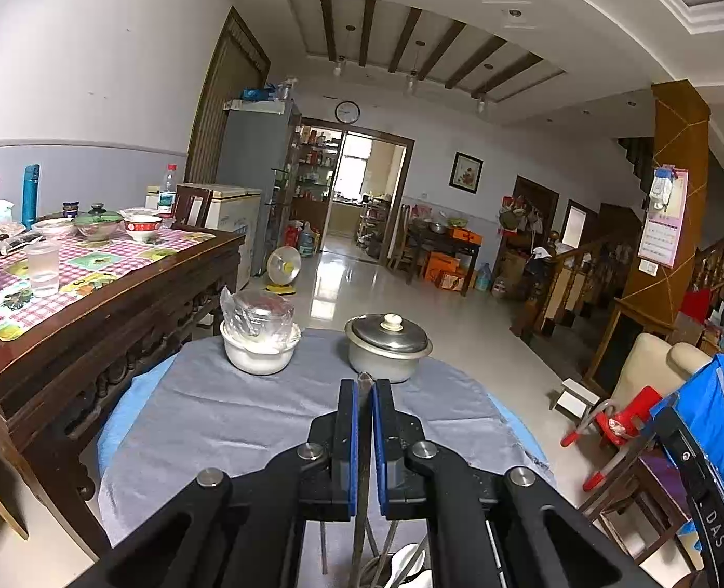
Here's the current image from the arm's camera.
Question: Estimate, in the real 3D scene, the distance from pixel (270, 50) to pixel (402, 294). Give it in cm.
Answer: 350.3 cm

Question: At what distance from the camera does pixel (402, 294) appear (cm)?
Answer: 370.6 cm

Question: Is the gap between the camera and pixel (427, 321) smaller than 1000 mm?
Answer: no

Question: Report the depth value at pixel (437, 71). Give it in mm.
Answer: 3181 mm

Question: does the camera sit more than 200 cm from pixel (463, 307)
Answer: yes

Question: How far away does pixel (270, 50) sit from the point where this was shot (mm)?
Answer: 2979 mm

